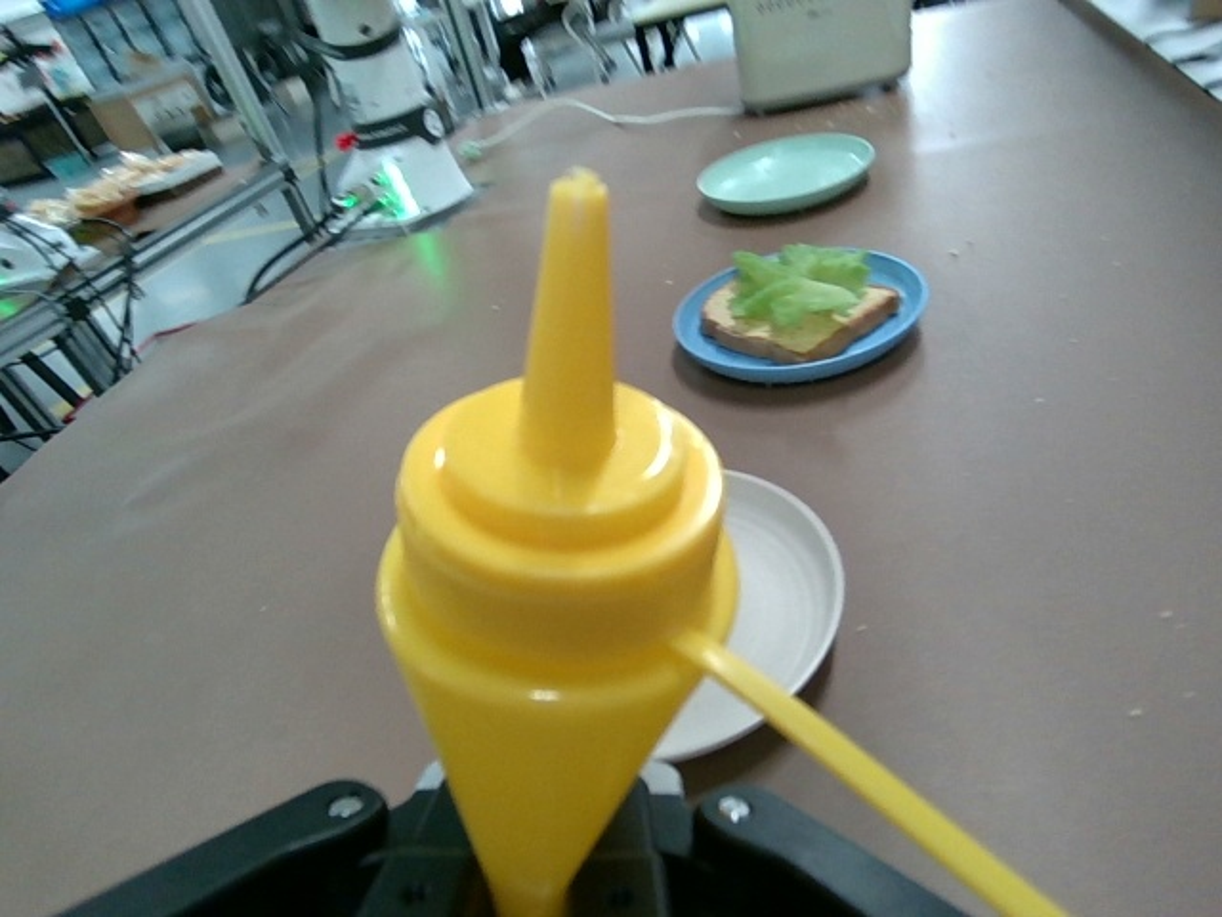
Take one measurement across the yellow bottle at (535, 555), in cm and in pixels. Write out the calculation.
Actual size ≈ 4.5 cm
Opposite edges: (381, 619), (722, 480)
Size in the image = √((722 - 381)² + (619 - 480)²) = 368 px
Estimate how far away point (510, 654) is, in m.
0.085
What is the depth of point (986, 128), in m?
0.875
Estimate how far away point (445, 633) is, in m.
0.086
